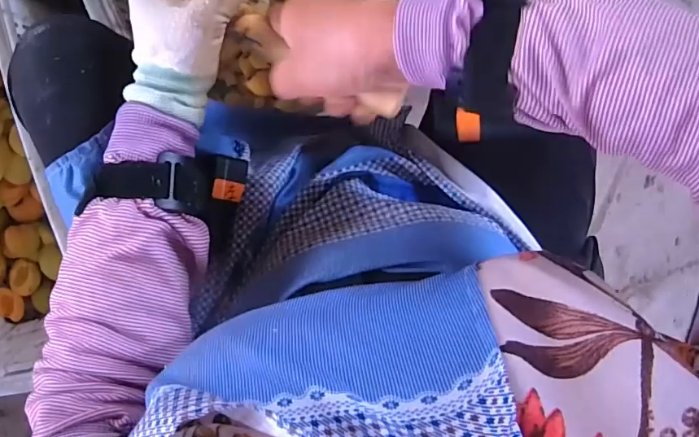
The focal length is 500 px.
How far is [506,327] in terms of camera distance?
0.193 meters

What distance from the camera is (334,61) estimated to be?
253 mm

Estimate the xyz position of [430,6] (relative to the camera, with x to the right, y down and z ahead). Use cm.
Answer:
(4.1, -9.9, 22.1)

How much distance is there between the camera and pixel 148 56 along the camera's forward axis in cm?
27.4

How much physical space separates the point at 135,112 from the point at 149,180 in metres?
0.044

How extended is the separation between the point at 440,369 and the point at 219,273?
0.210m

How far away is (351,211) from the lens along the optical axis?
0.343 meters

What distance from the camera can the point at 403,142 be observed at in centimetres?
39.9

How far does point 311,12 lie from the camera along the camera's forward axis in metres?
0.252

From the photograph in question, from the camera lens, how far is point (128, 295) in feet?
0.882

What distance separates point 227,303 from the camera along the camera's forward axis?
0.361 metres

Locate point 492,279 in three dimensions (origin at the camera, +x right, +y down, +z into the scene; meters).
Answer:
(0.065, 0.028, 0.222)

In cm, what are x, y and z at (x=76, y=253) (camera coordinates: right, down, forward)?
(-16.6, 2.5, 27.5)

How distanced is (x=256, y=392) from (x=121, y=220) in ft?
0.459

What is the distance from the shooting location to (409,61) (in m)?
0.238
